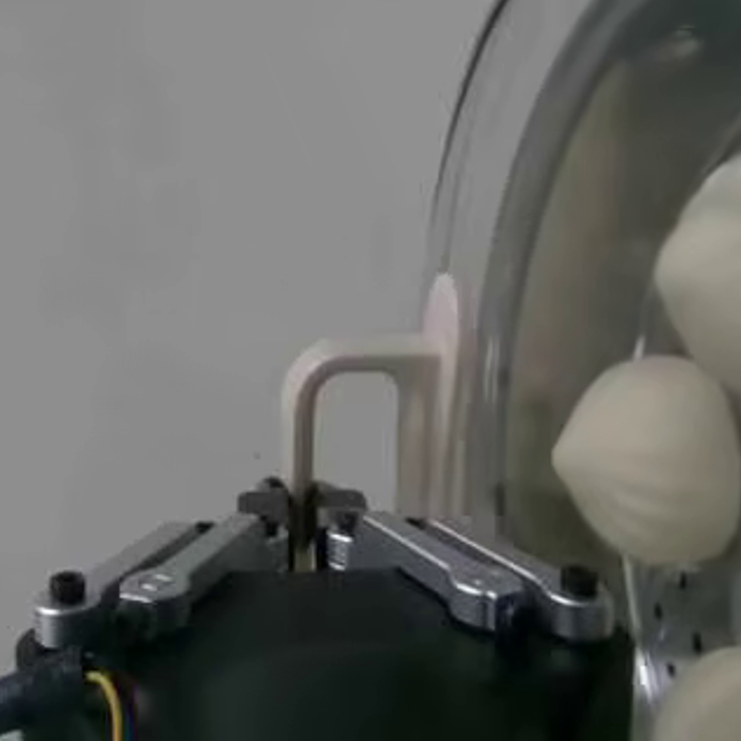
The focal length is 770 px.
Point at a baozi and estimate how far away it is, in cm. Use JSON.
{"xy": [650, 446], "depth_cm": 27.1}
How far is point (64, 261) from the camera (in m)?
0.56
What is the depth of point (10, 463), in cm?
57.8
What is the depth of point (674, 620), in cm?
30.3
